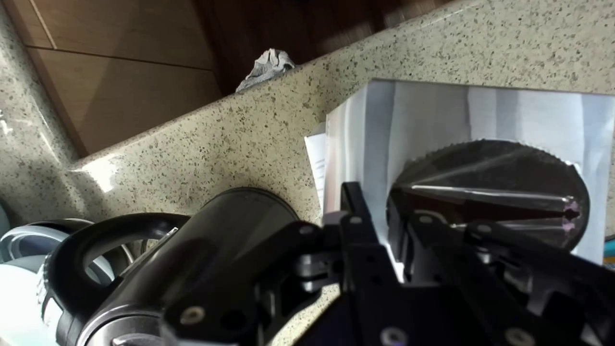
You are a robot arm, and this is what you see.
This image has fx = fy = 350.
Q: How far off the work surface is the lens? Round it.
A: 17 inches.
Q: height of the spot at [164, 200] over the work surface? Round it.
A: 0 inches.
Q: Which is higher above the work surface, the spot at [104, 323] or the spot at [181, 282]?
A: The spot at [104, 323].
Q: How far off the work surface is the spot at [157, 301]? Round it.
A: 9 inches.
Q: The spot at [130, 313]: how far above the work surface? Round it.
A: 9 inches.
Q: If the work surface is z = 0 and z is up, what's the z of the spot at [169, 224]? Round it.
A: 2 inches.
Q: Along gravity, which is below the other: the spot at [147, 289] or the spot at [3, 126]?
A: The spot at [3, 126].
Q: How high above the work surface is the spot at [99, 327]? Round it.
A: 9 inches.
